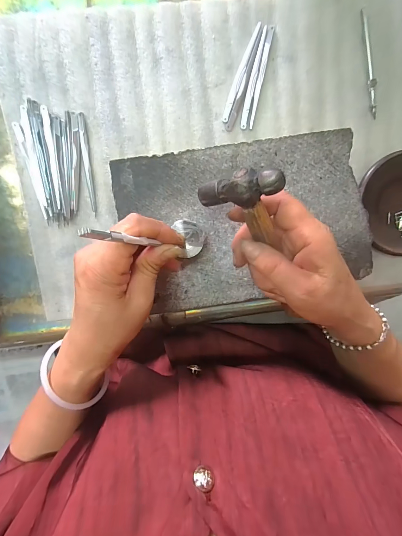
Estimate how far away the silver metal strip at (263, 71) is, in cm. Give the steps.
Opposite edges: (272, 26), (249, 130)
Physical span across the view: about 11.4 cm
Span in pixels = sqrt((272 - 249)^2 + (130 - 26)^2) = 107 px
Focal length: about 280 px
Distance from the camera = focal length * physical span / span in pixels = 280 * 11.4 / 107 = 29.8 cm
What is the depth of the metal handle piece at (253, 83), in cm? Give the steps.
Opposite edges: (264, 26), (242, 129)
Physical span across the view: about 11.4 cm
Span in pixels = sqrt((264 - 242)^2 + (129 - 26)^2) = 105 px
Distance from the camera = focal length * physical span / span in pixels = 280 * 11.4 / 105 = 30.4 cm
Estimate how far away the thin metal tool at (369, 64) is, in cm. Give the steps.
Opposite edges: (364, 9), (373, 119)
Physical span across the view: about 11.8 cm
Span in pixels = sqrt((373 - 364)^2 + (119 - 9)^2) = 110 px
Distance from the camera = focal length * physical span / span in pixels = 280 * 11.8 / 110 = 30.0 cm
